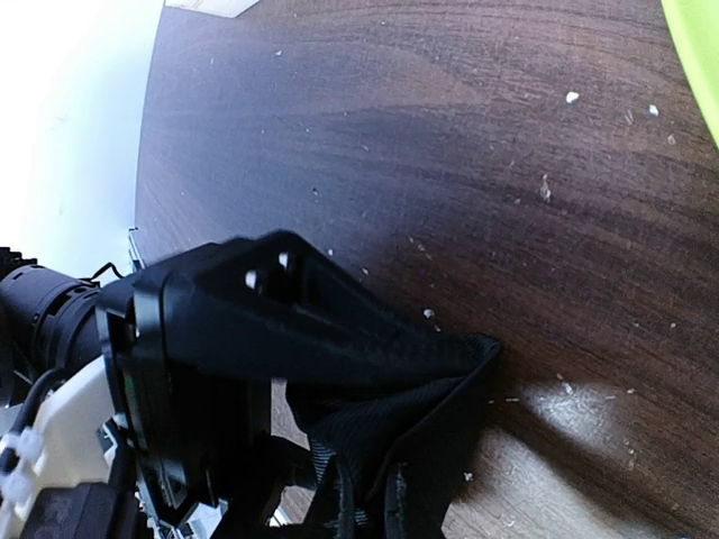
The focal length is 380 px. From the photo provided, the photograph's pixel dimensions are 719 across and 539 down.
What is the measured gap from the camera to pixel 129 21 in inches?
18.33

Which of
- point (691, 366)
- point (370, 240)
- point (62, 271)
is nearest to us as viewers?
point (691, 366)

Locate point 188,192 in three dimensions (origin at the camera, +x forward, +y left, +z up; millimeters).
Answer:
(310, 157, 66)

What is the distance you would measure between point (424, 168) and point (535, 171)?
38 millimetres

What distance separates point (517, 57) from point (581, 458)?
0.112 metres

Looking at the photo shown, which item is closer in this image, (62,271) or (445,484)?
(445,484)

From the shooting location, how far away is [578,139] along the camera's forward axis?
8.1cm

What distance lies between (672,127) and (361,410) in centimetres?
9.8

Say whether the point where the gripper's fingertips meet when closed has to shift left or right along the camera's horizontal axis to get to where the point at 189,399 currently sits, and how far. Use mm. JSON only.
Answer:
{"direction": "left", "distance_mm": 50}

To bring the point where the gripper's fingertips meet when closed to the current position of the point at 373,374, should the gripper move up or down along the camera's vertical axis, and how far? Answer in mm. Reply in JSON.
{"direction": "up", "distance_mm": 29}

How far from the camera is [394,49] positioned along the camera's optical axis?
0.122m

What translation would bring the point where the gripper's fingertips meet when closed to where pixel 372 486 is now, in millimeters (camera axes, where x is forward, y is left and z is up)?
(-18, 0, 6)

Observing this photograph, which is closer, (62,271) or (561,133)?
(561,133)

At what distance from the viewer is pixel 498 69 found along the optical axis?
0.094 meters

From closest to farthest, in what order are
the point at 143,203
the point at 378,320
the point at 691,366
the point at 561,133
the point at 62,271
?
1. the point at 691,366
2. the point at 561,133
3. the point at 378,320
4. the point at 143,203
5. the point at 62,271

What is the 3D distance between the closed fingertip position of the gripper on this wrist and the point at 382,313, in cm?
4.6

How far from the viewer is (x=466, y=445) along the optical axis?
98 millimetres

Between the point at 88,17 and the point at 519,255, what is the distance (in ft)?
2.379

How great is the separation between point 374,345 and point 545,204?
0.184ft

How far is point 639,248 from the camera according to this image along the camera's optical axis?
0.072 meters

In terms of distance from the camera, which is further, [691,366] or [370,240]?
[370,240]

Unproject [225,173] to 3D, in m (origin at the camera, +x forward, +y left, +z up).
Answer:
(0.241, 0.094, 0.063)

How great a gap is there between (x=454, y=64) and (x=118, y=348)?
0.127 meters

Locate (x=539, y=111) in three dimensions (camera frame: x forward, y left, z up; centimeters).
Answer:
(8.7, -4.6, 4.1)

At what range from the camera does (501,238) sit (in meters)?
0.100

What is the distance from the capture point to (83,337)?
0.106m

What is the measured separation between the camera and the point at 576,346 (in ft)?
0.280
